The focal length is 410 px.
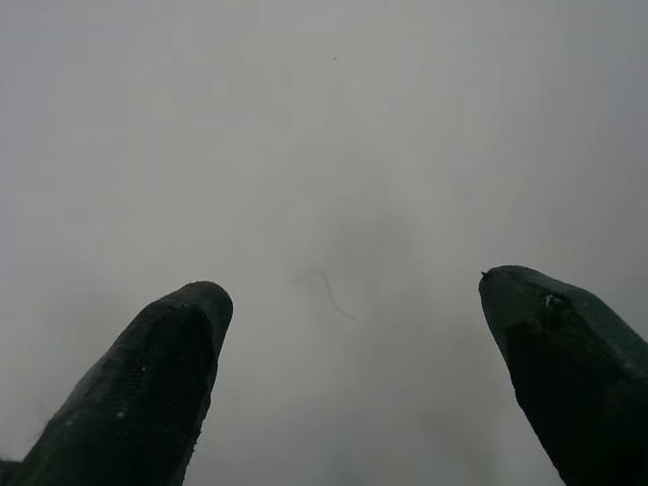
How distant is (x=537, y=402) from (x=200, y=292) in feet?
0.236

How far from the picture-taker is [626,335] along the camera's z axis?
64 mm

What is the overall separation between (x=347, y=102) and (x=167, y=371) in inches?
7.28

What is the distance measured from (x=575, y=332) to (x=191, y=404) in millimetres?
69

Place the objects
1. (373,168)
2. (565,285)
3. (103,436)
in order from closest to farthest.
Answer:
1. (103,436)
2. (565,285)
3. (373,168)

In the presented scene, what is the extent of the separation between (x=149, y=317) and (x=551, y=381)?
74 millimetres

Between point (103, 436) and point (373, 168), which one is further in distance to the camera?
point (373, 168)

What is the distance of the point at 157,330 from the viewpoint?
0.242ft

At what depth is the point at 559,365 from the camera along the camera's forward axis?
0.071 metres

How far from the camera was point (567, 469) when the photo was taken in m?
0.071

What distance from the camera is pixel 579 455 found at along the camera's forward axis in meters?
0.068

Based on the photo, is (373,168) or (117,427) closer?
(117,427)

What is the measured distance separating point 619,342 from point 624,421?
0.011 metres

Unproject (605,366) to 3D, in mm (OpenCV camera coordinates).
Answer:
(42, 19, 62)

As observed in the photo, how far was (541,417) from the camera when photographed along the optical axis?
0.254 ft

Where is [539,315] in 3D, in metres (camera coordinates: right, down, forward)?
(0.039, 0.014, 0.076)

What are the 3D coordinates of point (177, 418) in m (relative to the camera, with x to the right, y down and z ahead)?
(-0.026, 0.031, 0.071)

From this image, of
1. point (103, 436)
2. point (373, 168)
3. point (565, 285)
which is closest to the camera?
point (103, 436)

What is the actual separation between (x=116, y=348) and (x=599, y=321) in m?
0.080

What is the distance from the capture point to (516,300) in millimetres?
84

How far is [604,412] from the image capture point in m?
0.062

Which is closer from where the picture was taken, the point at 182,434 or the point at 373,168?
the point at 182,434

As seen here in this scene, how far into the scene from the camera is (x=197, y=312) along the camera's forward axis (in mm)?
83
